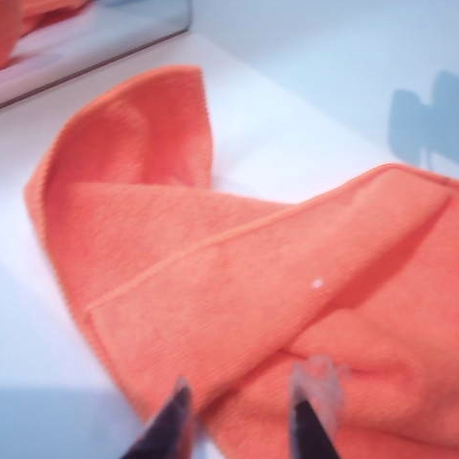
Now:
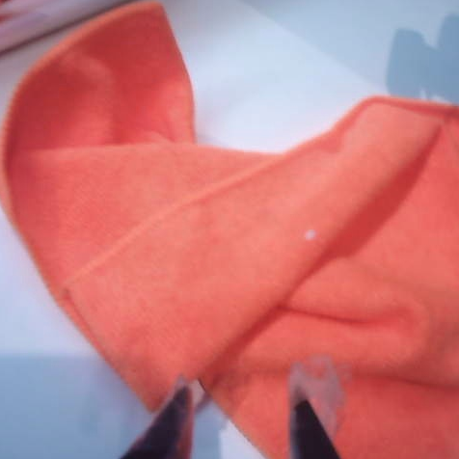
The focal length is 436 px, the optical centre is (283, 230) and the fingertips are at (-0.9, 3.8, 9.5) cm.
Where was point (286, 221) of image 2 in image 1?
[297, 268]
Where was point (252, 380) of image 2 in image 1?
[250, 422]
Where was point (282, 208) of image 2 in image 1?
[293, 256]
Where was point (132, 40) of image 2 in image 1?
[169, 95]
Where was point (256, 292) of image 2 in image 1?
[263, 333]
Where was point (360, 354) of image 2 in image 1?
[356, 406]
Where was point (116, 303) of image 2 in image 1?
[132, 330]
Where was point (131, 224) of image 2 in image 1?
[153, 258]
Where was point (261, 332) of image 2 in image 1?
[262, 375]
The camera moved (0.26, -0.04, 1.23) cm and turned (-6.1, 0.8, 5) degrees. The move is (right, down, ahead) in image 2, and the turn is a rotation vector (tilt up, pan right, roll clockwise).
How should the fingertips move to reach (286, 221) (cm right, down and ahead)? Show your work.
Match in image 1: (297, 268)
Lens distortion: small
Without the rotation = (297, 268) rotated by (6.1, -0.8, -5) degrees = (292, 220)
Disparity in x = 292 - 286 = 6 px, too small to triangulate
Estimated depth ~ 20.0 cm
Right of the camera = (x - centre x) * depth / focal length = (286 - 283) * 20.0 / 436 = 0.1 cm
Down from the camera = (y - centre y) * depth / focal length = (221 - 230) * 20.0 / 436 = -0.4 cm
Offset = (right, down, depth) - fingertips = (0.1, -0.4, 20.0) - (-0.9, 3.8, 9.5) = (1.0, -4.2, 10.5) cm
Would the fingertips close on that exact spot? no
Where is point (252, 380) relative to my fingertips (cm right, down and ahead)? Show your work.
Match in image 1: (250, 422)
Lens distortion: small
Without the rotation = (250, 422) rotated by (6.1, -0.8, -5) degrees = (260, 371)
Disparity in y = 371 - 380 = -9 px, too small to triangulate
Estimated depth ~ 17.9 cm
Right of the camera = (x - centre x) * depth / focal length = (252 - 283) * 17.9 / 436 = -1.3 cm
Down from the camera = (y - centre y) * depth / focal length = (380 - 230) * 17.9 / 436 = 6.2 cm
Offset = (right, down, depth) - fingertips = (-1.3, 6.2, 17.9) - (-0.9, 3.8, 9.5) = (-0.4, 2.4, 8.4) cm
Would the fingertips close on that exact spot? no
